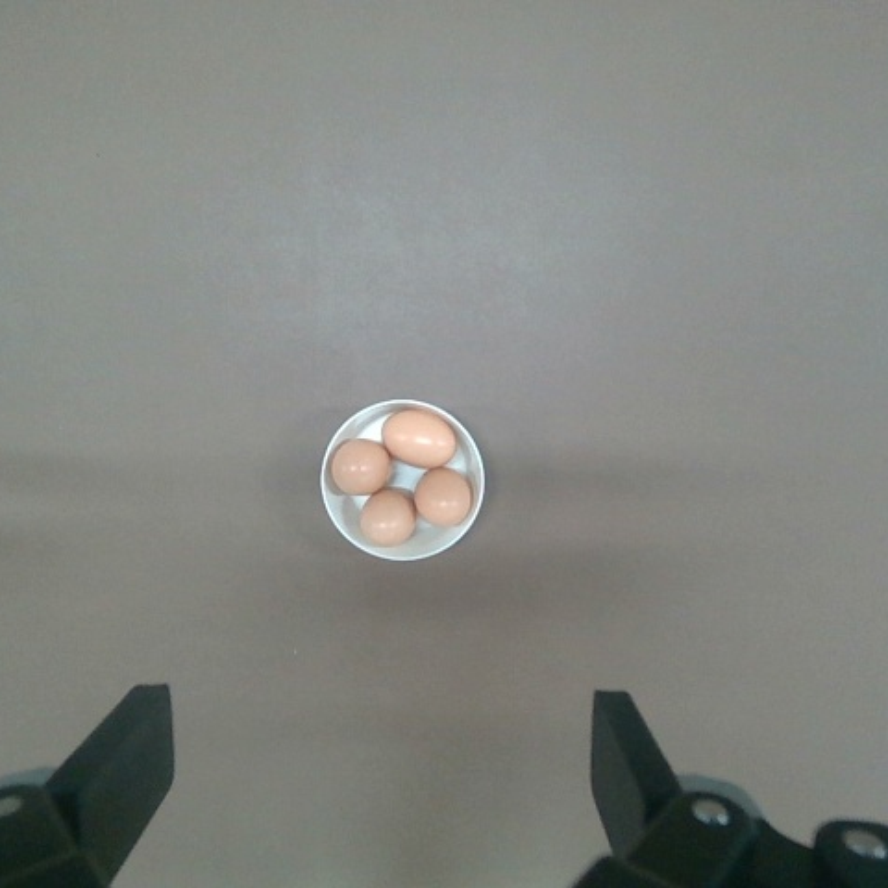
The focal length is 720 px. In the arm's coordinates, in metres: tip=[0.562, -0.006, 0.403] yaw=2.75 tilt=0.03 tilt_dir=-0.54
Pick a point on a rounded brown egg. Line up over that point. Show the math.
Rounded brown egg: pixel (444, 491)
Going straight down, the gripper lands at: (429, 470)
Error right in the picture ≈ 0.011 m
Error up in the picture ≈ -0.014 m
Picture right, in the arm's axes = (cos(yaw), sin(yaw)) = (cos(2.75), sin(2.75)) = (-0.924, 0.382)
Picture up, in the arm's axes = (-sin(yaw), cos(yaw)) = (-0.382, -0.924)
Move = error right × picture right + error up × picture up = 0.011 × (-0.924, 0.382) + (-0.014) × (-0.382, -0.924) = (-0.005, 0.017) m
Target = tip + move = (0.562, -0.006) + (-0.005, 0.017) = (0.557, 0.011) m
Length of the move = √((-0.005)² + 0.017²) = 0.018 m
Already lined up (within 0.02 m)? 0.018 < 0.02, so yes
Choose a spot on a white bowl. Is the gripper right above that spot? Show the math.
White bowl: pixel (428, 541)
Going straight down, the gripper lands at: (429, 470)
Error right in the picture ≈ -0.002 m
Error up in the picture ≈ -0.053 m
Picture right, in the arm's axes = (cos(yaw), sin(yaw)) = (cos(2.75), sin(2.75)) = (-0.924, 0.382)
Picture up, in the arm's axes = (-sin(yaw), cos(yaw)) = (-0.382, -0.924)
Move = error right × picture right + error up × picture up = -0.002 × (-0.924, 0.382) + (-0.053) × (-0.382, -0.924) = (0.022, 0.048) m
Target = tip + move = (0.562, -0.006) + (0.022, 0.048) = (0.584, 0.042) m
Length of the move = √(0.022² + 0.048²) = 0.053 m
Lined up (within 0.02 m)? 0.053 ≥ 0.02, so no
